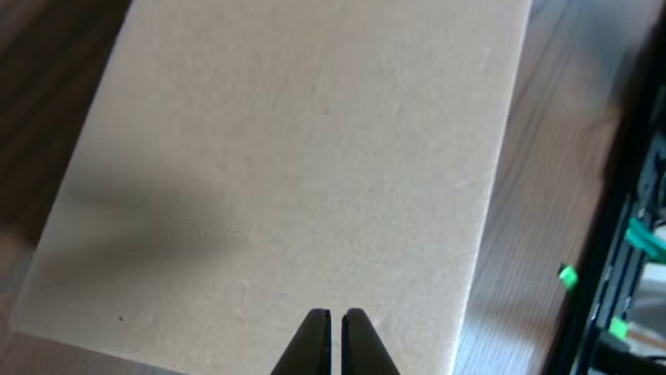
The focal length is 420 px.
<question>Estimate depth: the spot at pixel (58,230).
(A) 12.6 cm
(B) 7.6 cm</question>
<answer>(A)</answer>
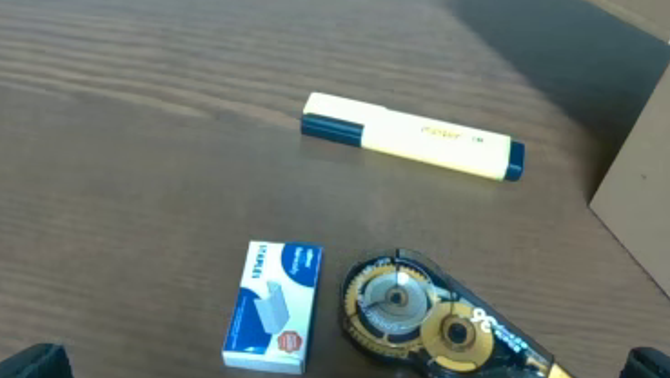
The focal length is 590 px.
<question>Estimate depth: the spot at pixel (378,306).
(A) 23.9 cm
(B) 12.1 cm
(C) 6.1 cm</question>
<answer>(A)</answer>
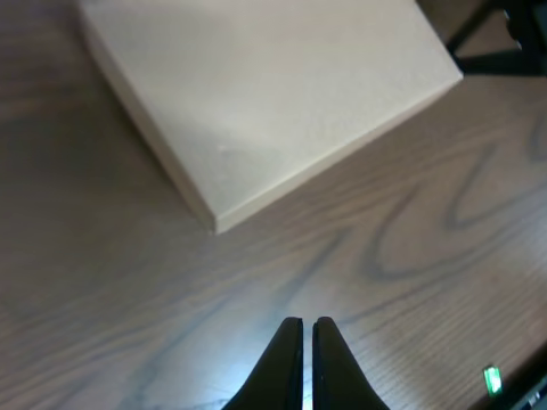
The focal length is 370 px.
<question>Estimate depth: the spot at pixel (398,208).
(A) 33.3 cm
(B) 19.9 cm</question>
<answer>(A)</answer>
